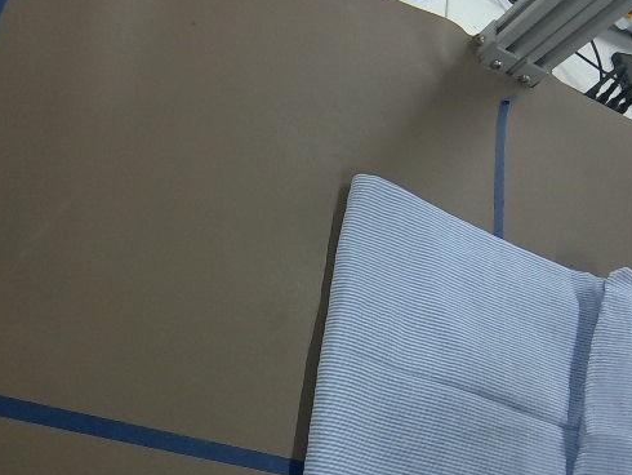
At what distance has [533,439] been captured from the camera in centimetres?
43.4

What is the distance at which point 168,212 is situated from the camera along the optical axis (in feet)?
1.216

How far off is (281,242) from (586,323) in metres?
0.265

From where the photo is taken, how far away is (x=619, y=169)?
59.7 cm

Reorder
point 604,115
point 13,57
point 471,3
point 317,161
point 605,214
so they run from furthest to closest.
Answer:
point 471,3
point 604,115
point 605,214
point 317,161
point 13,57

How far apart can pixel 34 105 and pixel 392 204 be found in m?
0.249

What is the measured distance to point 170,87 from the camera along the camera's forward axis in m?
0.404

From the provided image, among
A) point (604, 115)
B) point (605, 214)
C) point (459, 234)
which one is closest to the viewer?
point (459, 234)

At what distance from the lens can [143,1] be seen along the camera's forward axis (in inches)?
16.49

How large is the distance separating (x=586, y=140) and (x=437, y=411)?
1.079 feet

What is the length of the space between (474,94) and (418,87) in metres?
0.060

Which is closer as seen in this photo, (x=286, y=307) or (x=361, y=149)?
(x=286, y=307)

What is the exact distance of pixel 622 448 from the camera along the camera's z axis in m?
0.445

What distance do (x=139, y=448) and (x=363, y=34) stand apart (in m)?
0.364

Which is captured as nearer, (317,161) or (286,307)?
(286,307)

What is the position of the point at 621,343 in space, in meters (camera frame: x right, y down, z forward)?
(0.241, 0.085, 0.488)

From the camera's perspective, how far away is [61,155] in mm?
353

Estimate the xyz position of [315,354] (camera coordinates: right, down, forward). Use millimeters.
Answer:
(0, 75, 383)

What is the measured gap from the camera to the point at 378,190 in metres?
0.442

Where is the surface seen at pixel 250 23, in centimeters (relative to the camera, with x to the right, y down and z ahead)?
(-4.9, -16.0, 45.5)

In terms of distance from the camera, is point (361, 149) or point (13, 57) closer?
point (13, 57)

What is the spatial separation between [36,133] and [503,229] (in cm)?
35.6

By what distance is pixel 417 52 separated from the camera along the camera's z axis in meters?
0.526
